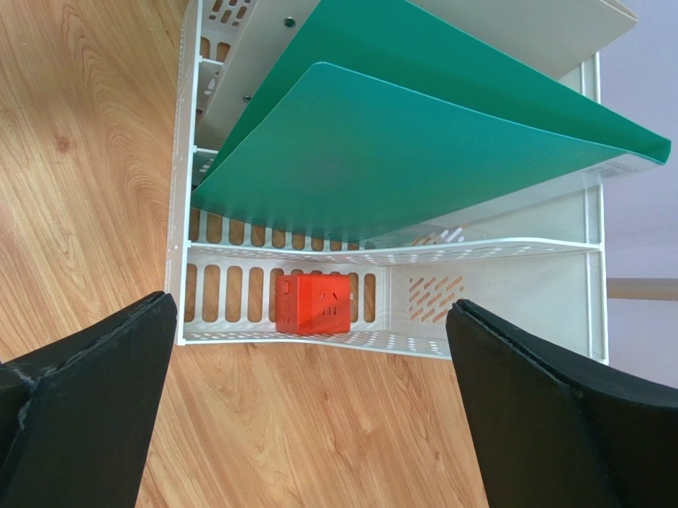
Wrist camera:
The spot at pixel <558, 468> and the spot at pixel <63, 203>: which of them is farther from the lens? spot at pixel <63, 203>
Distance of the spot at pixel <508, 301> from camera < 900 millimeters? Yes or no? yes
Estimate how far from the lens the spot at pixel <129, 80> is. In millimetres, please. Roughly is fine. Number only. 437
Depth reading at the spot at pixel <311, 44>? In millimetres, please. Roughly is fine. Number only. 231
